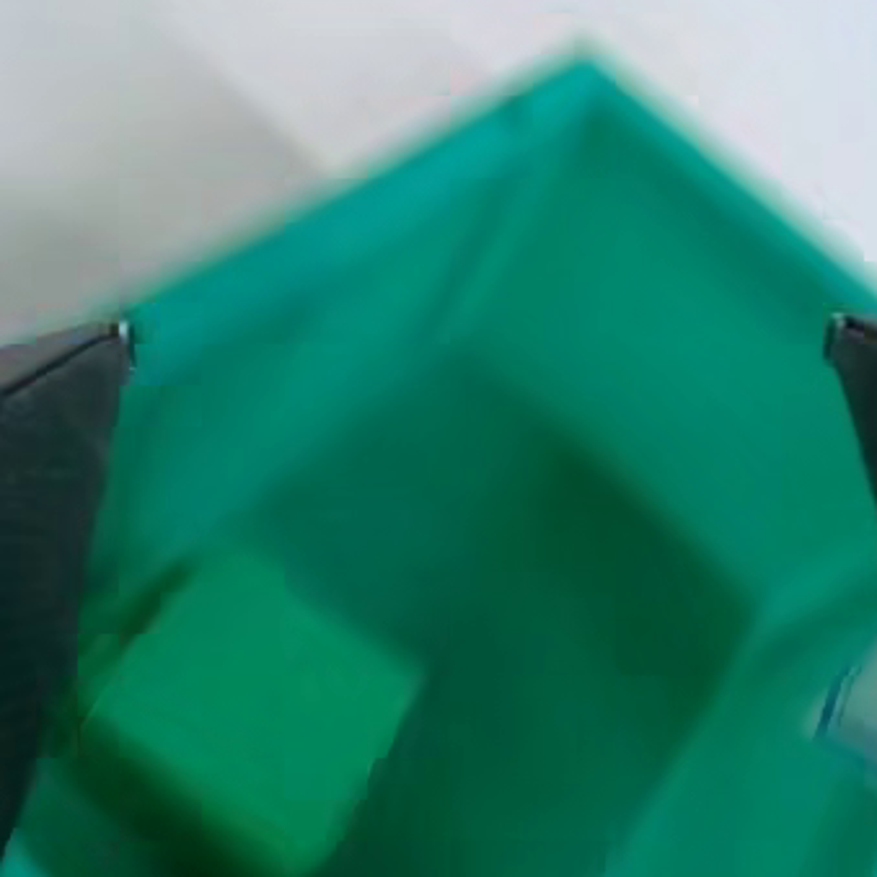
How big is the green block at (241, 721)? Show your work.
Actual size ≈ 4.3 cm
Edges: (133, 644), (356, 803)
Size in the image = √((356 − 133)² + (803 − 644)²) = 274 px
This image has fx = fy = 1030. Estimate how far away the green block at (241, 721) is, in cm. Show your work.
Distance = focal length × actual size ÷ size in the image = 1030 × 4.3 ÷ 274 = 16.2 cm
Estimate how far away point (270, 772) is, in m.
0.155
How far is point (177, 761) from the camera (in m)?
0.152
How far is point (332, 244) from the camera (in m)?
0.169
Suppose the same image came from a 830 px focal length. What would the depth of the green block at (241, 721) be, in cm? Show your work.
Distance = focal length × actual size ÷ size in the image = 830 × 4.3 ÷ 274 = 13.0 cm
